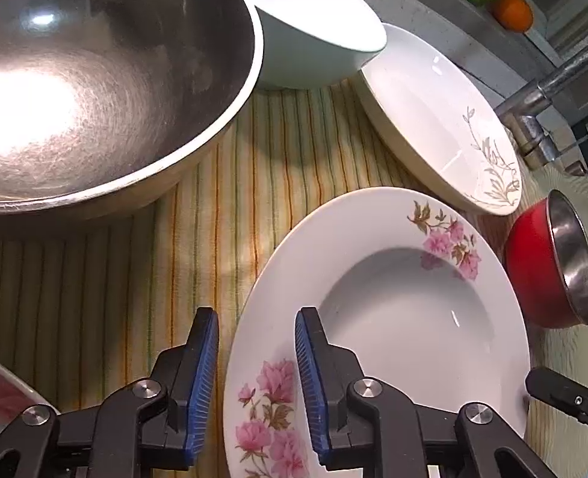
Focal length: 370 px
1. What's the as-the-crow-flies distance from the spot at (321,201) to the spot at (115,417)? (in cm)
13.5 cm
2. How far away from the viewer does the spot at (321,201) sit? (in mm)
177 mm
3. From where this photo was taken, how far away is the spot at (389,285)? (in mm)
165 mm
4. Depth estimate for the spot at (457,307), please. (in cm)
18.1 cm
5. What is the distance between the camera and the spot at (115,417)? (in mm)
64 mm
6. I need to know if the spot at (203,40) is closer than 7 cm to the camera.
no
